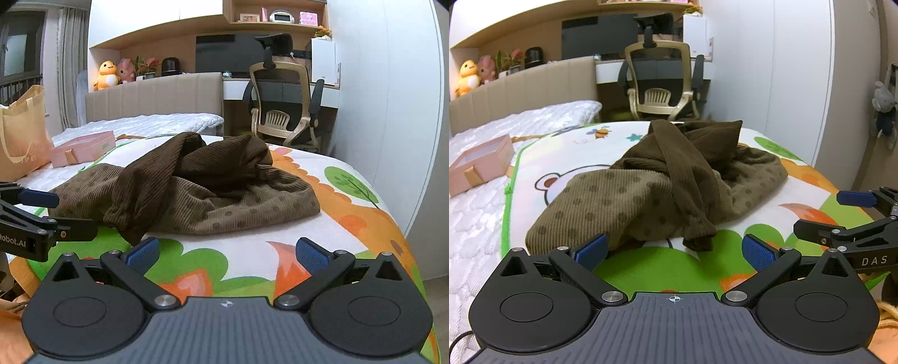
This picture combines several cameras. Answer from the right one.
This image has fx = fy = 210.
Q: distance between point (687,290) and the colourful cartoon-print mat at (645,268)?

0.053 m

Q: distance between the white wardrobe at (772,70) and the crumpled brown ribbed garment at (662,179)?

1.047 m

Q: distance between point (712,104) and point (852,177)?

1.251 m

